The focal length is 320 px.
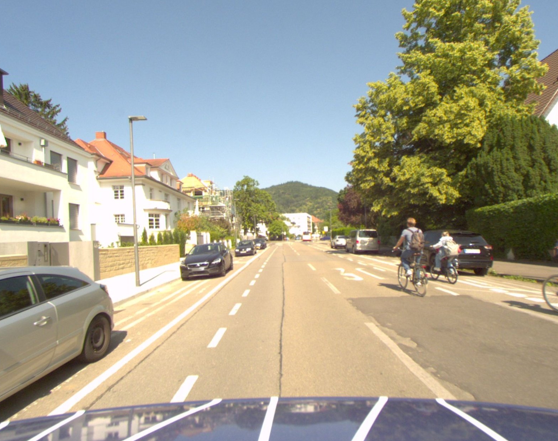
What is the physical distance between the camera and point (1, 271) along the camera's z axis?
8440 millimetres

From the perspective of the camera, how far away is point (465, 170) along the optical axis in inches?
712

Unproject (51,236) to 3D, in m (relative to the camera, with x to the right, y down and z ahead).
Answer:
(-11.72, 0.86, 16.50)

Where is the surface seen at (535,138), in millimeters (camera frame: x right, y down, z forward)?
(11918, -3782, 15334)

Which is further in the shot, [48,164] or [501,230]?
[48,164]

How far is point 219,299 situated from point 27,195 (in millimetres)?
15131

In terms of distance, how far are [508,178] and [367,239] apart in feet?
33.8

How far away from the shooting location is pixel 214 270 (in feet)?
42.0

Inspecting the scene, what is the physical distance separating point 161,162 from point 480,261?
128 feet

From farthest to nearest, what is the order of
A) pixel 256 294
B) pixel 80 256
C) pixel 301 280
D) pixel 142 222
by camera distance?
pixel 142 222 → pixel 80 256 → pixel 301 280 → pixel 256 294

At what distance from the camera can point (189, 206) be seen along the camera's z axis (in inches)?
1966

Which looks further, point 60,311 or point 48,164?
point 48,164

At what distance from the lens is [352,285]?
986 cm

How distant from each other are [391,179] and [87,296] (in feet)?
75.4

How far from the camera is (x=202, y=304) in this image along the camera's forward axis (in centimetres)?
842

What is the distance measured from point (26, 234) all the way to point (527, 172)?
23693 millimetres

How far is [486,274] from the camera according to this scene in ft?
37.9

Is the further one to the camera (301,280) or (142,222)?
(142,222)

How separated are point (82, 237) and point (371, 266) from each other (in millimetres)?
18603

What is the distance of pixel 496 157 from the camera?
631 inches

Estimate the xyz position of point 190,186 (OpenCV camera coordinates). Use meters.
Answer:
(-17.33, -6.50, 63.69)

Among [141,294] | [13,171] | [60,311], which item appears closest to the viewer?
[60,311]

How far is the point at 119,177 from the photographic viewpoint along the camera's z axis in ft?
108
